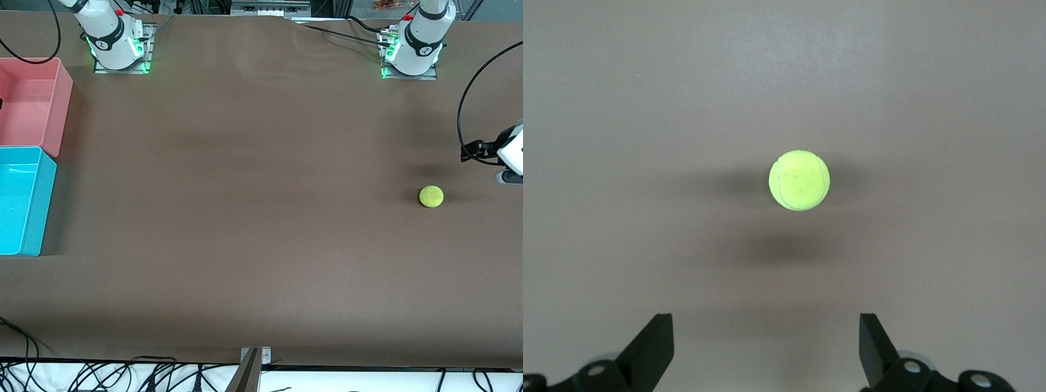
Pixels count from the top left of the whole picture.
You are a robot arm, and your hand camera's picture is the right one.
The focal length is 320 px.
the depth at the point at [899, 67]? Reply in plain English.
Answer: In camera coordinates, the point at [899, 67] has a depth of 341 mm.
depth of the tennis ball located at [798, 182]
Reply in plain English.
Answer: Seen from the camera, the tennis ball located at [798, 182] lies at a depth of 319 mm.
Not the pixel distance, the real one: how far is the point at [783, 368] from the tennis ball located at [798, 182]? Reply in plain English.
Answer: The tennis ball located at [798, 182] lies at a distance from the point at [783, 368] of about 288 mm.
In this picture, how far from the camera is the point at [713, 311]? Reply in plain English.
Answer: In camera coordinates, the point at [713, 311] has a depth of 419 mm.
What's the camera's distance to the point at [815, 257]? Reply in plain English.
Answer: The distance between the lens and the point at [815, 257] is 400 mm.
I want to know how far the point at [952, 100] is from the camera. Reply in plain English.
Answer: From the viewpoint of this photo, the point at [952, 100] is 351 mm away.
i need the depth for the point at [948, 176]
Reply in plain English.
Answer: The distance between the lens and the point at [948, 176] is 374 mm.
